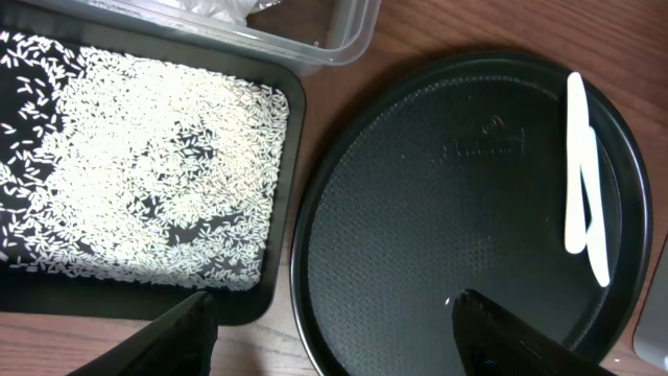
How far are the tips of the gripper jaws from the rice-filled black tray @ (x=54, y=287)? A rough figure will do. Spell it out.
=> Two hundred fifty-four millimetres
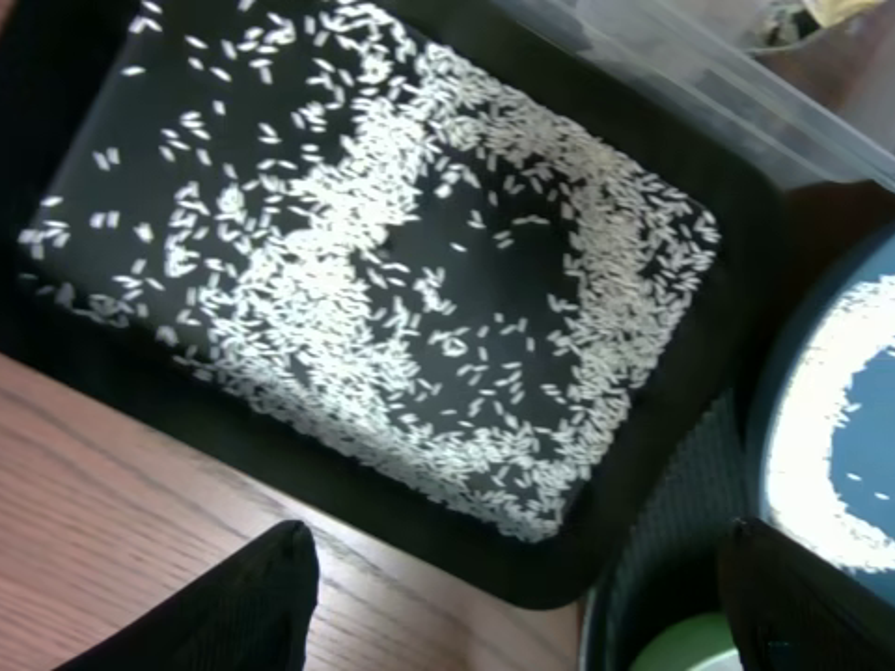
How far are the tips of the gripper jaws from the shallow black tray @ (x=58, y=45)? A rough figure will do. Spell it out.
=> Two hundred forty-seven millimetres
